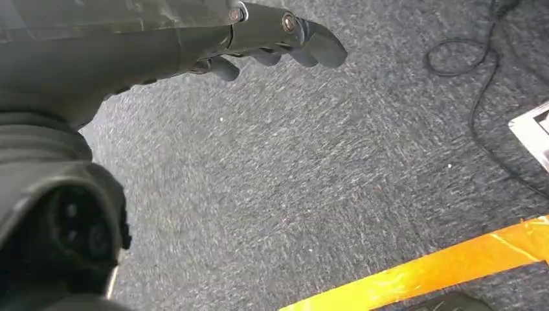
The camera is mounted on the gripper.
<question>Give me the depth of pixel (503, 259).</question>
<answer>0.441 metres.</answer>
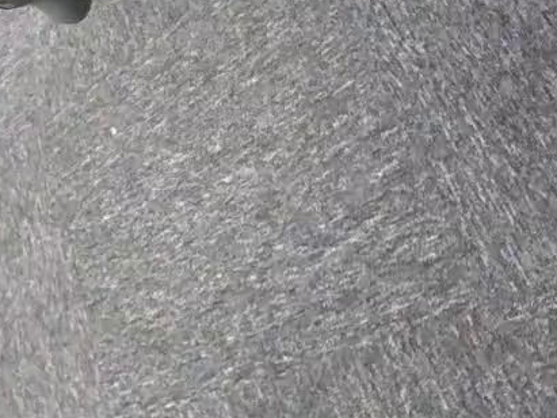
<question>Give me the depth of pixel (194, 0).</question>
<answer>0.748 metres.</answer>
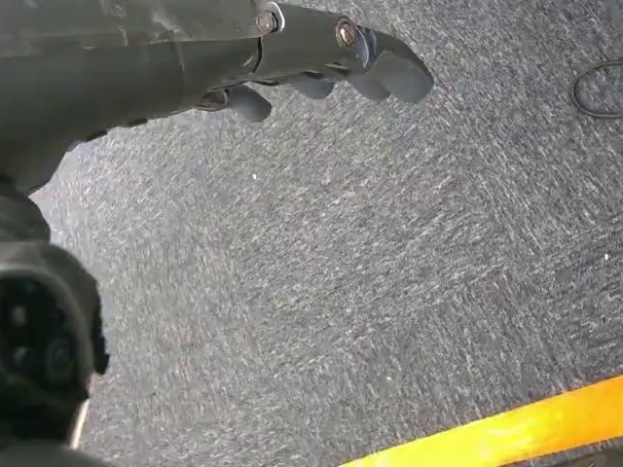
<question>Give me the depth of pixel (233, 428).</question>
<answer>0.806 metres.</answer>
